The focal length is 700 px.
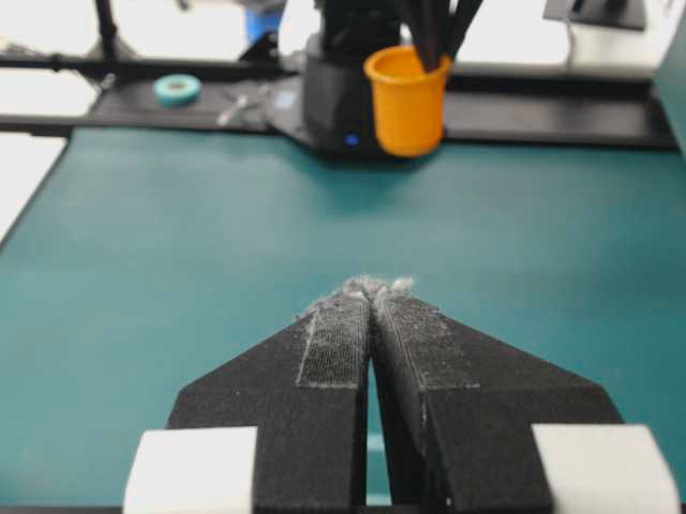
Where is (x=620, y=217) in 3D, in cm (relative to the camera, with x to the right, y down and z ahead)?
(27.2, -4.7, 67.2)

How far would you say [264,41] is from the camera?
92.6 cm

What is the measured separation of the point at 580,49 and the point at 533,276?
0.588 meters

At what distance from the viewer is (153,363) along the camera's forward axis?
0.505m

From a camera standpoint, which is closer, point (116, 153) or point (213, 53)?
point (116, 153)

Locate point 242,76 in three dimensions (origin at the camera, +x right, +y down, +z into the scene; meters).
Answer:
(-0.121, -0.240, 0.878)

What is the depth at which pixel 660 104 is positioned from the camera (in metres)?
0.870

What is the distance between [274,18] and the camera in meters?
1.073

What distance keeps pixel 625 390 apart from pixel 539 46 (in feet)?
2.207

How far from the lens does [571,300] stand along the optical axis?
577mm

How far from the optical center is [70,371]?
0.497m

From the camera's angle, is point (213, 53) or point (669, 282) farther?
point (213, 53)

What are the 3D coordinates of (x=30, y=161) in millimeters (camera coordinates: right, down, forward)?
(-314, -108, 710)

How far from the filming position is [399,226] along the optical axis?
2.121 feet

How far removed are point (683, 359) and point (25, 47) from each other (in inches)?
33.67

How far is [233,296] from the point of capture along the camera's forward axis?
564 millimetres

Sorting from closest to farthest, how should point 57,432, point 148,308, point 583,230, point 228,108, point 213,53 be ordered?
1. point 57,432
2. point 148,308
3. point 583,230
4. point 228,108
5. point 213,53

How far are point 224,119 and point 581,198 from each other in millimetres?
385

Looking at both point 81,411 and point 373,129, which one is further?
point 373,129

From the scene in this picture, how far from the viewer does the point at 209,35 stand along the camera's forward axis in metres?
1.007

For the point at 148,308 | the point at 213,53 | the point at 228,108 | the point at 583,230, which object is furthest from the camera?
the point at 213,53

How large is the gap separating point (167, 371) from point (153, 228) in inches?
6.85

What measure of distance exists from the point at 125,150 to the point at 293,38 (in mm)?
354
